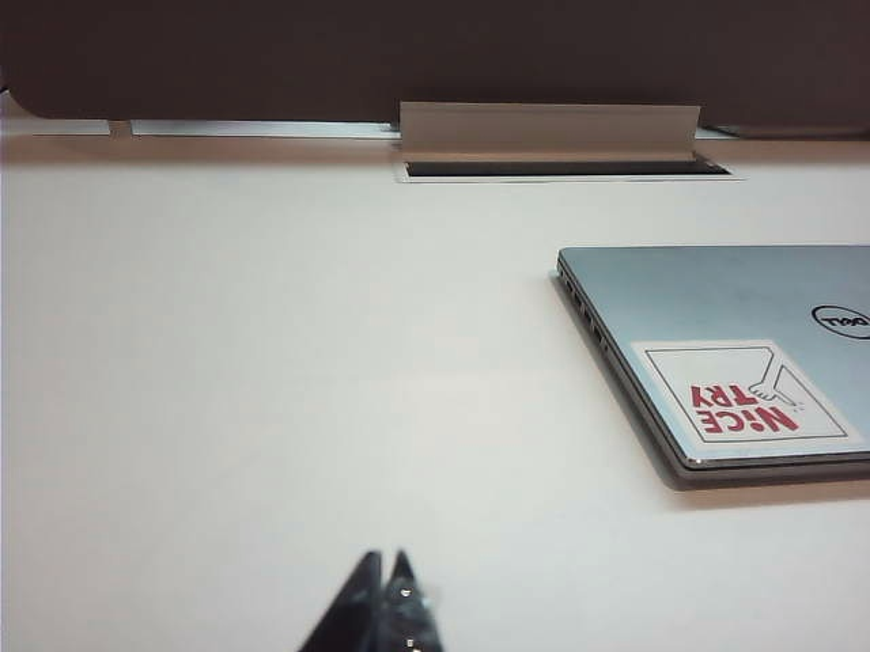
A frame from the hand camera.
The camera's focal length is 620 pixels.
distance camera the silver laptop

0.36 m

